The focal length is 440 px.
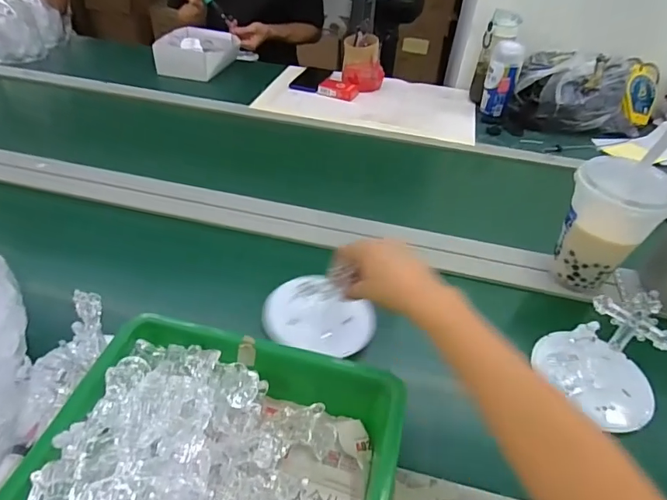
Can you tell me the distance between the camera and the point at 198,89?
43.75 inches

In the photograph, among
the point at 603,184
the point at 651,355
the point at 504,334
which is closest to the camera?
the point at 603,184

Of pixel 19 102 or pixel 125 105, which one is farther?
pixel 125 105

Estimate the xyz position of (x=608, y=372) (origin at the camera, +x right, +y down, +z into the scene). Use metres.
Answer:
(0.318, 0.142, 0.519)

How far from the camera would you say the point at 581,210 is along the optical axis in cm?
56.6

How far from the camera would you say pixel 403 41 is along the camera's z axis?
2.632 m

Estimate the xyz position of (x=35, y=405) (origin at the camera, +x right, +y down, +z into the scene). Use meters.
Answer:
(-0.302, 0.157, 0.445)

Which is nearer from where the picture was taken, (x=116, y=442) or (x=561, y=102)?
(x=116, y=442)

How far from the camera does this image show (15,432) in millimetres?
417

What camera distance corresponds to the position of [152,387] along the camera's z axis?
38.1cm

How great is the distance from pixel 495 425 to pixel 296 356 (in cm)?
20.0

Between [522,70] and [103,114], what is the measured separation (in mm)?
1193

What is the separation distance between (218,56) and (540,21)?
762mm

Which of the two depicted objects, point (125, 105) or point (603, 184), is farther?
point (125, 105)

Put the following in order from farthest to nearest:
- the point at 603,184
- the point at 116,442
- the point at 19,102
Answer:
the point at 19,102 > the point at 603,184 > the point at 116,442

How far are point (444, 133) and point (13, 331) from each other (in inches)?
33.19

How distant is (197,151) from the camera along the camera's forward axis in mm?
1502

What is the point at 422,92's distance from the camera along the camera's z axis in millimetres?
1201

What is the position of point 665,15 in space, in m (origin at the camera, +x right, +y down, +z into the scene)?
(0.866, -0.613, 1.170)

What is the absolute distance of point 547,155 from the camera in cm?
91.3

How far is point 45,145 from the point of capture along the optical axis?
1.253 metres

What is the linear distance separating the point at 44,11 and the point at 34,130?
0.311 meters

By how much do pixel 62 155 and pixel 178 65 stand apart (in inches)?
19.50
